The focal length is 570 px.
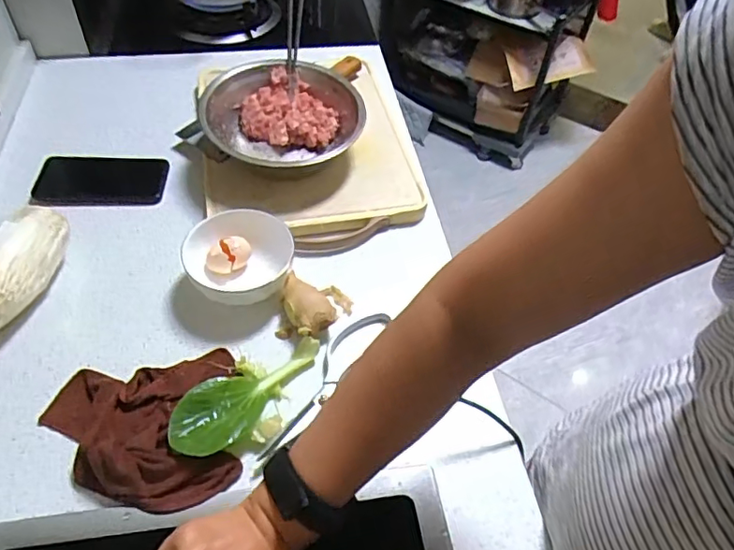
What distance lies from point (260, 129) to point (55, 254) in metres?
0.31

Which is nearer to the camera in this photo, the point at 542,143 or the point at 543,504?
the point at 543,504

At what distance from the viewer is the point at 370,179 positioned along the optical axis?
0.76 meters

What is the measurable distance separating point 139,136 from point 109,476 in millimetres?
680

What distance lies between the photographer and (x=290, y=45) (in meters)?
1.04

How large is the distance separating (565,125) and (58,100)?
194.8 centimetres

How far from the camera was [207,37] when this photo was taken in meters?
1.06

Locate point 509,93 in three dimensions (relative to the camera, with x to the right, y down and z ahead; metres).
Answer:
(0.500, -0.643, 2.039)

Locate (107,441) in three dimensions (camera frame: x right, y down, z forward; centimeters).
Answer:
(-22.9, 14.6, 48.5)

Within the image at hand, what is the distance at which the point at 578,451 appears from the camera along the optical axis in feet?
1.55

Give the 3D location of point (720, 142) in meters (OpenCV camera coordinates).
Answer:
(0.142, -0.053, 0.238)

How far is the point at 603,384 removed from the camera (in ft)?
1.85

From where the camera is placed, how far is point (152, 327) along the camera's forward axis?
0.61 meters

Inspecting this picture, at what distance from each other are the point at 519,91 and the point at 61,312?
1.74 metres

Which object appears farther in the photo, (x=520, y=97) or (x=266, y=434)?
(x=520, y=97)

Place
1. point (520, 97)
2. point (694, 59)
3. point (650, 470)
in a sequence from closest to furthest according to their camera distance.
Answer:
point (694, 59)
point (650, 470)
point (520, 97)

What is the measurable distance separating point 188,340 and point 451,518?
316 mm

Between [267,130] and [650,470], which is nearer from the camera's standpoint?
[650,470]

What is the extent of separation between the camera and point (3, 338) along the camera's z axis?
1.939ft

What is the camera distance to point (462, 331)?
1.163ft

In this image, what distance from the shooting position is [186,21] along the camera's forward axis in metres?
1.05

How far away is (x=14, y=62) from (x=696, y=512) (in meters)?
1.08

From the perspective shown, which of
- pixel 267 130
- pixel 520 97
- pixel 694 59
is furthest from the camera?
pixel 520 97
